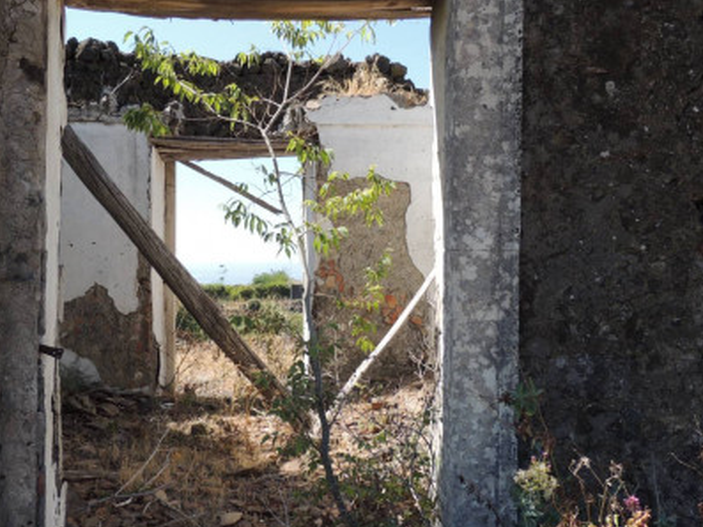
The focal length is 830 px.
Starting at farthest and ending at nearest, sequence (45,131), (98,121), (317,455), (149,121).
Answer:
1. (98,121)
2. (149,121)
3. (317,455)
4. (45,131)

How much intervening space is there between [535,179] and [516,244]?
0.78 ft

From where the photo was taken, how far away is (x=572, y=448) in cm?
292

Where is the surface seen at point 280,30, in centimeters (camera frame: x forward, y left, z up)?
(420, 36, 118)

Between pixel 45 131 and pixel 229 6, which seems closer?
pixel 45 131

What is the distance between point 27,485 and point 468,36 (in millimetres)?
2141

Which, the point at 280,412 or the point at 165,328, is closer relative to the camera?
the point at 280,412

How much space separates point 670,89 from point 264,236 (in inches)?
70.7

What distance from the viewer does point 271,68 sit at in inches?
323

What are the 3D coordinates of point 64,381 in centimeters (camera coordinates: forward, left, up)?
(697, 247, -101)

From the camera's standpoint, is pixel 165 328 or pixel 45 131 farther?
pixel 165 328

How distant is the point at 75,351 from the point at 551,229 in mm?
5270

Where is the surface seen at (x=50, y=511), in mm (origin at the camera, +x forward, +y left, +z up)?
(2996, 1113, -922)

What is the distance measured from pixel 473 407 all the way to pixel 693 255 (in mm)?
927

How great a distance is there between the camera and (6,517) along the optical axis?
105 inches

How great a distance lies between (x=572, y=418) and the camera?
2.94 meters

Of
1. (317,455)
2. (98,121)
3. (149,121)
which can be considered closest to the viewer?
(317,455)

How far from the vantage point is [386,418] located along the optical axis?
3.40 metres

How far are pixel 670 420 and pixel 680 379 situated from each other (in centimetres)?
14

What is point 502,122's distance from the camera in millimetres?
2925

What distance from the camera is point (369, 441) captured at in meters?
3.35

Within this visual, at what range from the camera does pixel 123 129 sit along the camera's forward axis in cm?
730

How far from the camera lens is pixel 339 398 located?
3578 mm
